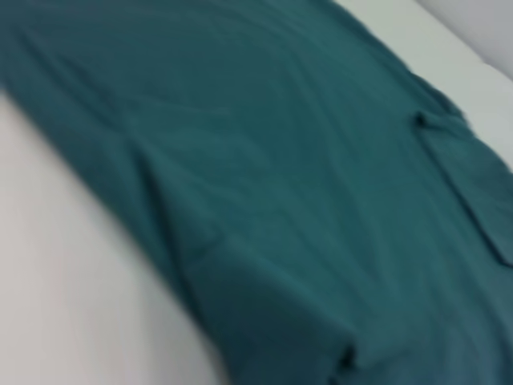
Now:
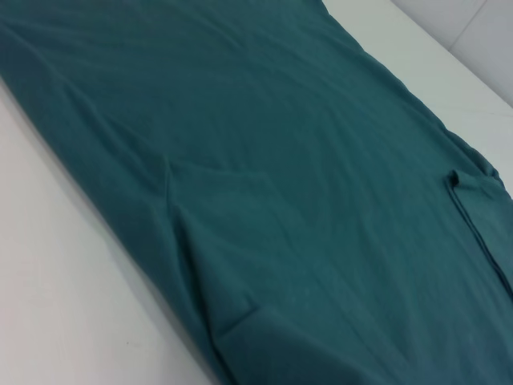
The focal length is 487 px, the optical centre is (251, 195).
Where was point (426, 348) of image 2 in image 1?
[395, 275]
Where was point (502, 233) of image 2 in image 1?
[468, 169]
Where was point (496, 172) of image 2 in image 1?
[461, 112]
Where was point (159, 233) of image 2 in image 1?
[118, 167]
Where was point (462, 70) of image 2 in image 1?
[427, 19]
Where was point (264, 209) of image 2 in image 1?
[230, 147]
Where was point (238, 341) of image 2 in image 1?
[205, 268]
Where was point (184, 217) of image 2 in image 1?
[144, 151]
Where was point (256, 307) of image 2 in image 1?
[222, 236]
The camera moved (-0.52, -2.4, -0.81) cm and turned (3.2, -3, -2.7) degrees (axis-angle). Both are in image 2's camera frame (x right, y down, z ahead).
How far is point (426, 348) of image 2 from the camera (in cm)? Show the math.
In image 1: (395, 275)
Lens distortion: small
Without the rotation = (395, 275) rotated by (-3.2, 3, 2.7) degrees = (420, 312)
Shift in y = 312 - 348 = -36 px
Pixels from centre = 312 - 195 = 117 px
Depth = (focal length × move down - pixels from centre × move ahead) / shift = (487 × (-2.4) - 117 × (-0.81)) / (-36) = (-1168.8 - (-94.77)) / (-36) = -1074.03 / (-36) = 29.8 cm
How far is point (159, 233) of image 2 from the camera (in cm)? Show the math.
In image 1: (118, 167)
Lens distortion: small
Without the rotation = (118, 167) rotated by (-3.2, 3, 2.7) degrees = (146, 189)
Shift in y = 189 - 233 = -44 px
Pixels from centre = 189 - 195 = -6 px
Depth = (focal length × move down - pixels from centre × move ahead) / shift = (487 × (-2.4) - (-6) × (-0.81)) / (-44) = (-1168.8 - 4.86) / (-44) = -1173.66 / (-44) = 26.7 cm
